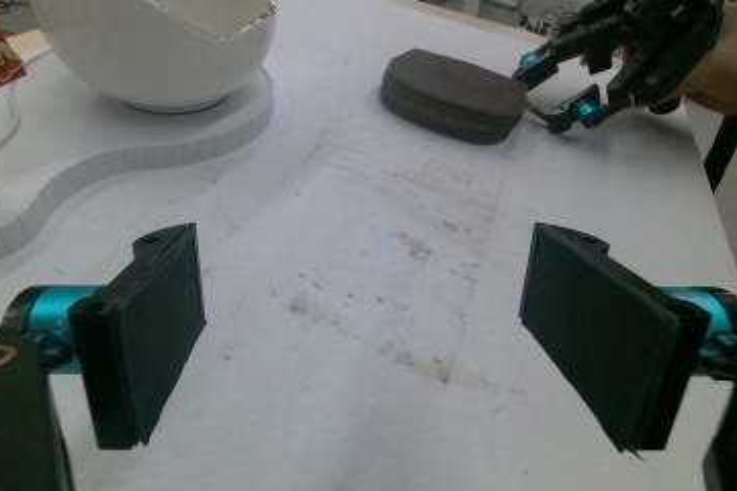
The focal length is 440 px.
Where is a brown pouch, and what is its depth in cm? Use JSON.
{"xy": [453, 95], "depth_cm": 32.4}
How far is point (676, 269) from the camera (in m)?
0.259
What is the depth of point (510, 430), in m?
0.168
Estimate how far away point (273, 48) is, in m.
0.419
